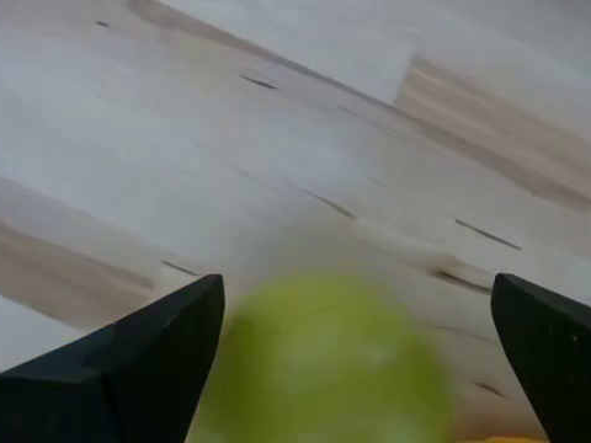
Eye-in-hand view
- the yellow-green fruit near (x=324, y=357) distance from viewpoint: 15.0 cm.
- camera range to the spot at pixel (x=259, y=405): 15.2 cm.
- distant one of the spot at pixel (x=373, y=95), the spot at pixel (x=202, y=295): The spot at pixel (x=373, y=95).
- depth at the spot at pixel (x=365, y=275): 15.5 cm.
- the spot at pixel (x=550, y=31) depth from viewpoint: 14.9 cm.
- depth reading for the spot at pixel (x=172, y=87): 15.8 cm.
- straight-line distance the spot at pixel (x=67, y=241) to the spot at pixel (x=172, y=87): 7.4 cm.
